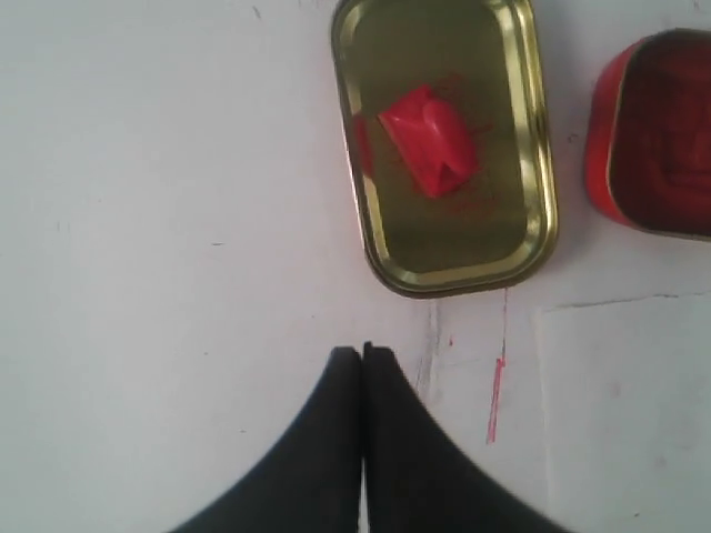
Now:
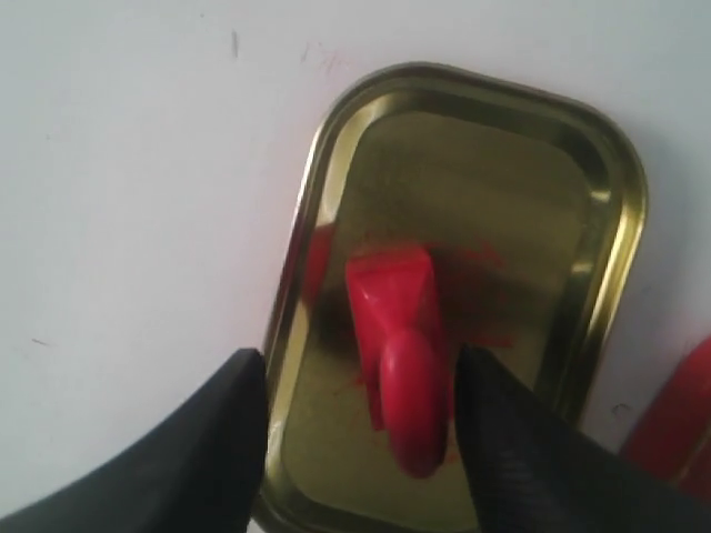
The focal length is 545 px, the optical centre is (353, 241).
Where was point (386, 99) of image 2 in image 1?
[359, 6]
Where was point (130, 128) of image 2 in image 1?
[215, 88]
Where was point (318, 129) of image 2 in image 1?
[326, 42]
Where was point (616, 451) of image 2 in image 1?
[581, 163]
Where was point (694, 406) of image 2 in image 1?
[610, 110]
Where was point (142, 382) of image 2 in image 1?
[283, 243]
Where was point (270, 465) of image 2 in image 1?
[381, 261]
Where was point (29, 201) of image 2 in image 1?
[173, 158]
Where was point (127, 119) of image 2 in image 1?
[211, 84]
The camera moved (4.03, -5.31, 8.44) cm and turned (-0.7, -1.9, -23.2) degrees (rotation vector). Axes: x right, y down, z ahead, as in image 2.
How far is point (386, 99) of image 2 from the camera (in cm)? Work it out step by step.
Same point in image 1: (359, 6)
Lens distortion: small
Without the rotation = (359, 6) rotated by (0.7, 1.9, 23.2) degrees = (471, 23)
Parallax in x = 471 - 386 = 85 px
Pixels from centre = 471 - 353 = 118 px
Depth = (focal length * move right - pixels from centre * move ahead) / parallax = (545 * 4.03 - 118 * 8.44) / 85 = (2196.35 - 995.92) / 85 = 1200.43 / 85 = 14.1 cm
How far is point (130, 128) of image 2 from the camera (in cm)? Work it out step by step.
Same point in image 1: (215, 88)
Lens distortion: small
Without the rotation = (215, 88) rotated by (0.7, 1.9, 23.2) degrees = (305, 43)
Parallax in x = 305 - 130 = 175 px
Pixels from centre = 305 - 353 = -48 px
Depth = (focal length * move right - pixels from centre * move ahead) / parallax = (545 * 4.03 - (-48) * 8.44) / 175 = (2196.35 - (-405.12)) / 175 = 2601.47 / 175 = 14.9 cm
